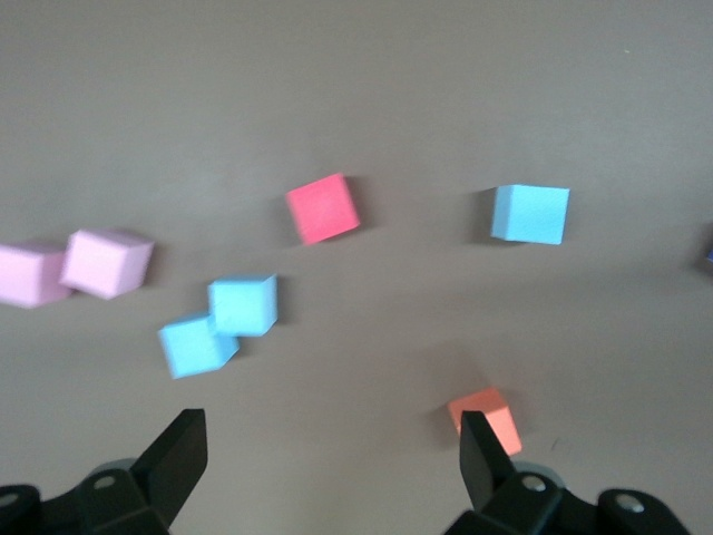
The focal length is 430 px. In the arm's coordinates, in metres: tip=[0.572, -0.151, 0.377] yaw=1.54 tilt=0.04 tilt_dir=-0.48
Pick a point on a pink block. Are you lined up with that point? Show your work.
Pink block: at (323, 211)
Spot straight below the gripper: (357, 283)
Error right in the picture ≈ -0.034 m
Error up in the picture ≈ 0.090 m
Picture right, in the arm's axes = (cos(yaw), sin(yaw)) = (cos(1.54), sin(1.54)) = (0.031, 1.000)
Picture up, in the arm's axes = (-sin(yaw), cos(yaw)) = (-1.000, 0.031)
Move = error right × picture right + error up × picture up = -0.034 × (0.031, 1.000) + 0.090 × (-1.000, 0.031) = (-0.091, -0.031) m
Target = tip + move = (0.572, -0.151) + (-0.091, -0.031) = (0.481, -0.182) m
Distance to move = √((-0.091)² + (-0.031)²) = 0.096 m
Lined up (within 0.02 m)? 0.096 ≥ 0.02, so no
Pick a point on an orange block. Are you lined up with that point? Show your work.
Orange block: at (488, 401)
Spot straight below the gripper: (357, 283)
Error right in the picture ≈ 0.160 m
Error up in the picture ≈ -0.146 m
Picture right, in the arm's axes = (cos(yaw), sin(yaw)) = (cos(1.54), sin(1.54)) = (0.031, 1.000)
Picture up, in the arm's axes = (-sin(yaw), cos(yaw)) = (-1.000, 0.031)
Move = error right × picture right + error up × picture up = 0.160 × (0.031, 1.000) + (-0.146) × (-1.000, 0.031) = (0.151, 0.155) m
Target = tip + move = (0.572, -0.151) + (0.151, 0.155) = (0.723, 0.004) m
Distance to move = √(0.151² + 0.155²) = 0.216 m
Lined up (within 0.02 m)? 0.216 ≥ 0.02, so no
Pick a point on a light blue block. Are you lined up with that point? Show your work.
Light blue block: at (194, 350)
Spot straight below the gripper: (357, 283)
Error right in the picture ≈ -0.189 m
Error up in the picture ≈ -0.068 m
Picture right, in the arm's axes = (cos(yaw), sin(yaw)) = (cos(1.54), sin(1.54)) = (0.031, 1.000)
Picture up, in the arm's axes = (-sin(yaw), cos(yaw)) = (-1.000, 0.031)
Move = error right × picture right + error up × picture up = -0.189 × (0.031, 1.000) + (-0.068) × (-1.000, 0.031) = (0.062, -0.191) m
Target = tip + move = (0.572, -0.151) + (0.062, -0.191) = (0.634, -0.342) m
Distance to move = √(0.062² + (-0.191)²) = 0.201 m
Lined up (within 0.02 m)? 0.201 ≥ 0.02, so no
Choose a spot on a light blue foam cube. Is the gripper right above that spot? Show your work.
Light blue foam cube: at (530, 212)
Spot straight below the gripper: (357, 283)
Error right in the picture ≈ 0.188 m
Error up in the picture ≈ 0.085 m
Picture right, in the arm's axes = (cos(yaw), sin(yaw)) = (cos(1.54), sin(1.54)) = (0.031, 1.000)
Picture up, in the arm's axes = (-sin(yaw), cos(yaw)) = (-1.000, 0.031)
Move = error right × picture right + error up × picture up = 0.188 × (0.031, 1.000) + 0.085 × (-1.000, 0.031) = (-0.079, 0.191) m
Target = tip + move = (0.572, -0.151) + (-0.079, 0.191) = (0.493, 0.040) m
Distance to move = √((-0.079)² + 0.191²) = 0.207 m
Lined up (within 0.02 m)? 0.207 ≥ 0.02, so no
